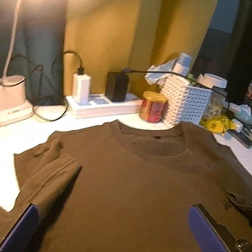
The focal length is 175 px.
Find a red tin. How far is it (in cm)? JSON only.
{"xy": [154, 105], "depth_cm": 38.2}
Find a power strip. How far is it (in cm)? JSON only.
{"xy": [104, 105], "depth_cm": 37.6}
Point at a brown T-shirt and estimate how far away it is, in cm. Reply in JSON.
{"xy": [129, 194], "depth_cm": 23.3}
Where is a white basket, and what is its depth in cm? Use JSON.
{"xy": [187, 103], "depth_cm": 36.0}
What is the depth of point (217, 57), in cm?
65.9
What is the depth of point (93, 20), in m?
0.276
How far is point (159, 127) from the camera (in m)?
0.397
